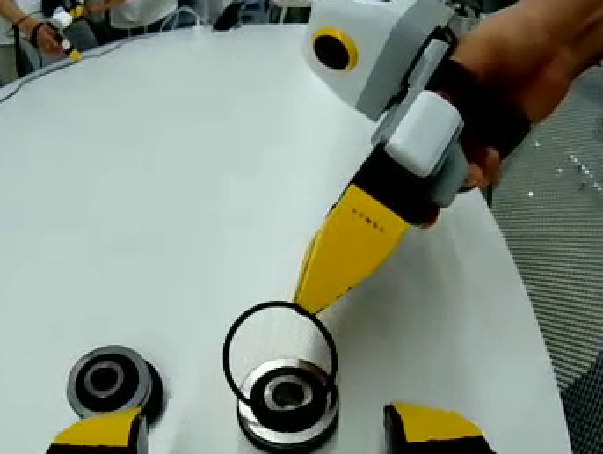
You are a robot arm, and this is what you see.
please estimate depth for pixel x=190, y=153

~35.7 cm

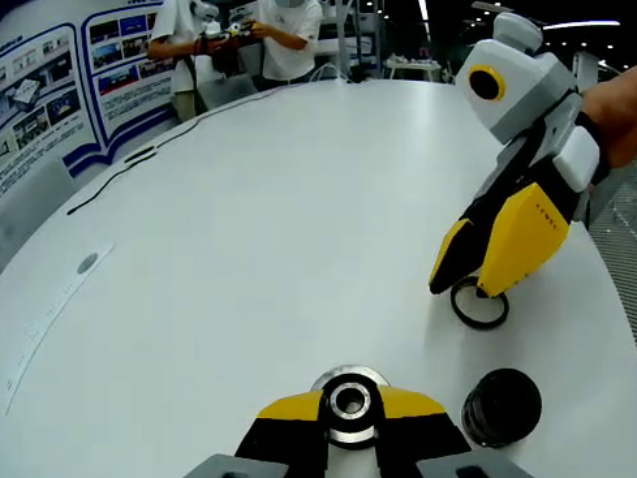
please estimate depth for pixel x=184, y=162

~50.8 cm

